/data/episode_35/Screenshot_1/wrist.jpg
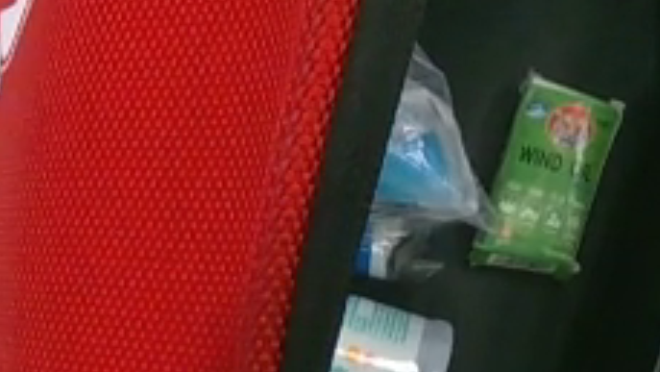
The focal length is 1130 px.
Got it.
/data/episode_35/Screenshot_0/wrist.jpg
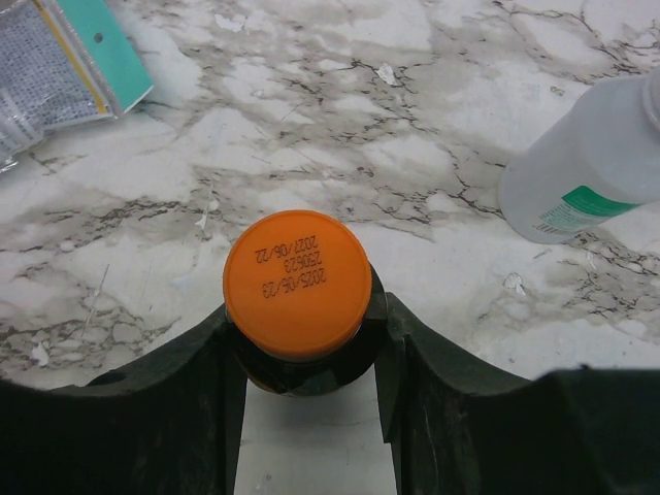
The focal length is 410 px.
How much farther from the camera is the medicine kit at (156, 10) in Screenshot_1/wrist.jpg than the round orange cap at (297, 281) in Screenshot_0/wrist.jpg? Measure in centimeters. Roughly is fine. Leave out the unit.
7

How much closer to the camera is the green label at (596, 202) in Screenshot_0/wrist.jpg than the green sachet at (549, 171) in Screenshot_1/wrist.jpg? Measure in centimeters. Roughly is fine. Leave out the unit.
22

